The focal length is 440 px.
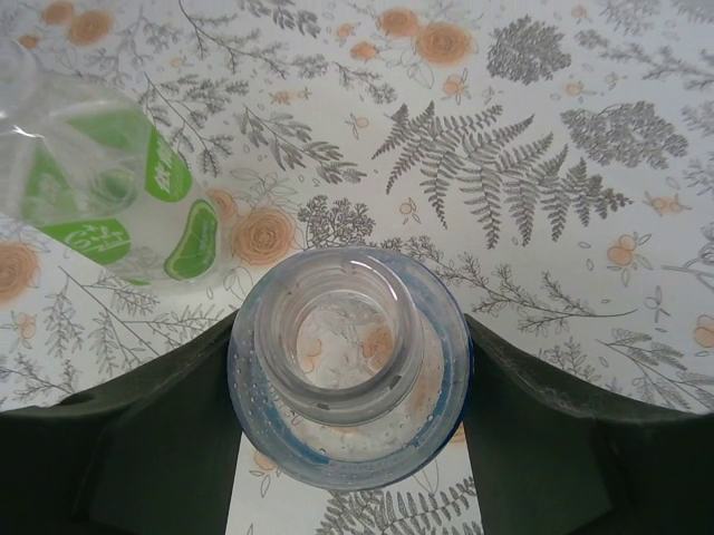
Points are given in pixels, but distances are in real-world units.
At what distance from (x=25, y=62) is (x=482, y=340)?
6.62 inches

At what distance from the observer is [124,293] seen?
0.270 meters

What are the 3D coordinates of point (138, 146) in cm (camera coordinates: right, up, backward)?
(-9.1, 4.9, -18.0)

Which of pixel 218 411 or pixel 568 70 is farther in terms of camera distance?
pixel 568 70

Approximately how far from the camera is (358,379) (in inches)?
4.52

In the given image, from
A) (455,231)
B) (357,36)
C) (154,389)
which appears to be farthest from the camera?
(357,36)

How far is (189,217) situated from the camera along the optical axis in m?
0.215

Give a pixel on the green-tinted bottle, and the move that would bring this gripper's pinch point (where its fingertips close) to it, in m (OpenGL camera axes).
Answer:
(106, 195), offset (-0.097, 0.047, -0.022)

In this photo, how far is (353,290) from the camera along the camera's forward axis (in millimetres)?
123

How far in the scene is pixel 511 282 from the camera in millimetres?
249

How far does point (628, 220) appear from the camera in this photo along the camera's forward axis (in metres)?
0.256

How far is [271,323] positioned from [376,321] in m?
0.028

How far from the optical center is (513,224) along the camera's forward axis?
262 mm

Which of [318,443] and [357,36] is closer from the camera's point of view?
[318,443]

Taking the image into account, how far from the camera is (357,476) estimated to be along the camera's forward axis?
4.22 inches

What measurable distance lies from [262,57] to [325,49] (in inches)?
1.90

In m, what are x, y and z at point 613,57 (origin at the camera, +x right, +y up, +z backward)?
(0.176, 0.144, -0.301)

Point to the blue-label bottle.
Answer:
[347, 369]

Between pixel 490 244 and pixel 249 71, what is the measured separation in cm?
22.0
